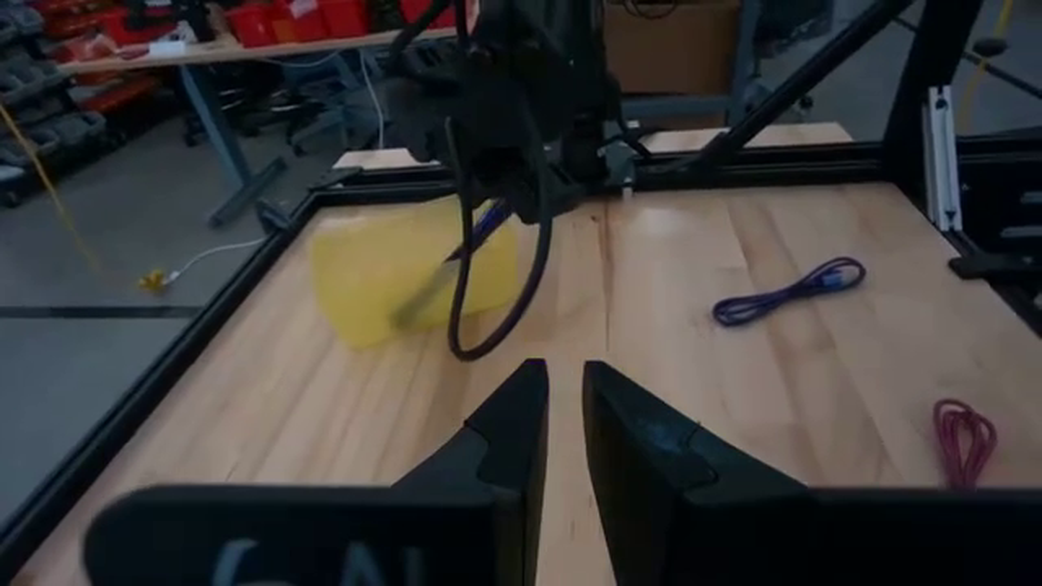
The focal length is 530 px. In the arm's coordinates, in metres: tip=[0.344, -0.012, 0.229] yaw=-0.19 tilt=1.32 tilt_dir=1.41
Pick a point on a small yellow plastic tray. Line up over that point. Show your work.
Small yellow plastic tray: at (378, 254)
Where the gripper would land: below the picture
Error right in the picture ≈ -0.164 m
Error up in the picture ≈ 0.342 m
Picture right, in the arm's axes = (cos(yaw), sin(yaw)) = (cos(-0.19), sin(-0.19)) = (0.982, -0.189)
Picture up, in the arm's axes = (-sin(yaw), cos(yaw)) = (0.189, 0.982)
Move = error right × picture right + error up × picture up = -0.164 × (0.982, -0.189) + 0.342 × (0.189, 0.982) = (-0.096, 0.367) m
Goal = tip + move = (0.344, -0.012) + (-0.096, 0.367) = (0.248, 0.355) m
Length of the move = √((-0.096)² + 0.367²) = 0.379 m
Lined up before the move (within 0.02 m)? 0.379 ≥ 0.02, so no
